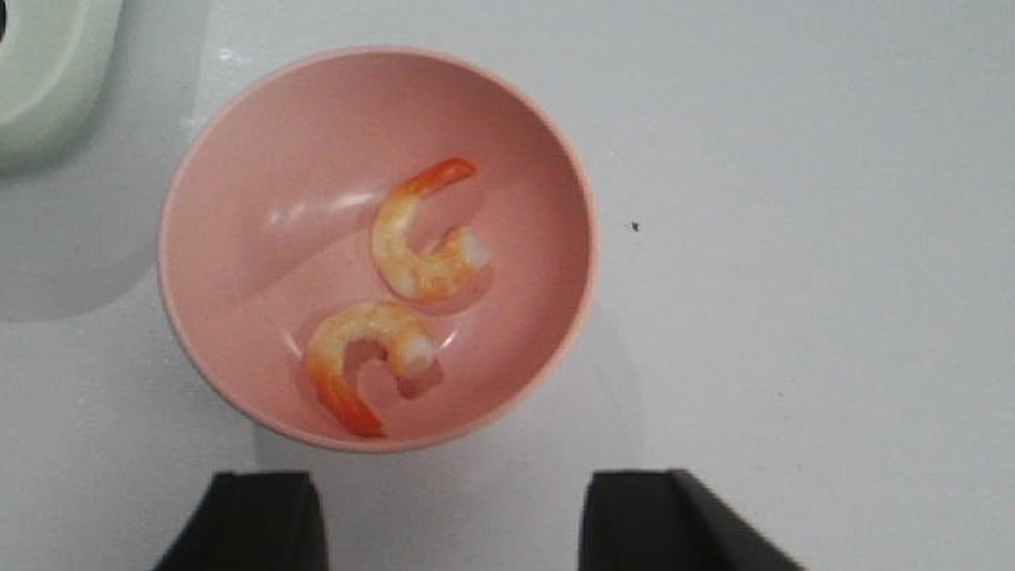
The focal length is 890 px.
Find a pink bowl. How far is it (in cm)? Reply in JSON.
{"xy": [282, 183], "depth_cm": 31.3}
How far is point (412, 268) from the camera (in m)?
0.32
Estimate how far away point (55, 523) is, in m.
0.30
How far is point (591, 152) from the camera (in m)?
0.35
